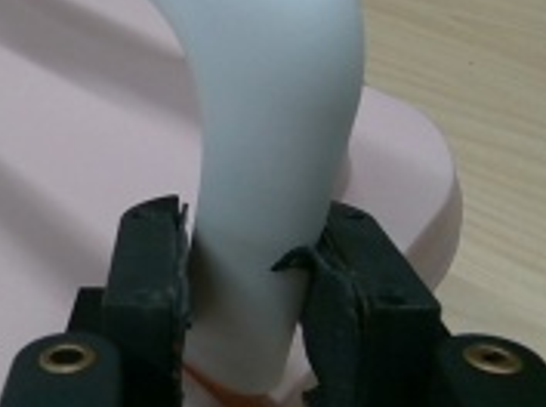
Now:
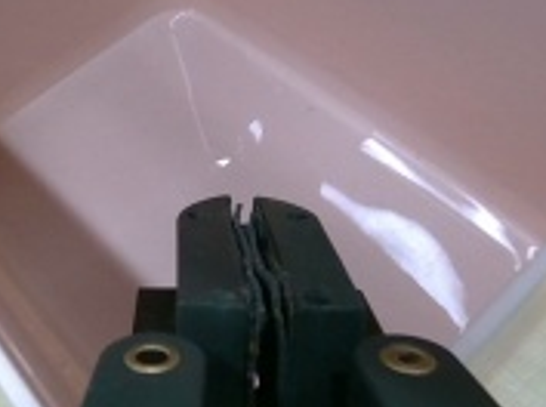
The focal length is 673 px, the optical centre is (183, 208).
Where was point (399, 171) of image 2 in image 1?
hidden
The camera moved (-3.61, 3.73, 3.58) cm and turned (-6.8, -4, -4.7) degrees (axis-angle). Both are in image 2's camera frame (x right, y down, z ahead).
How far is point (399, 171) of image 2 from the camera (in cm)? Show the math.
Match in image 1: hidden, so can't triangulate
Estimated depth ≈ 24.7 cm
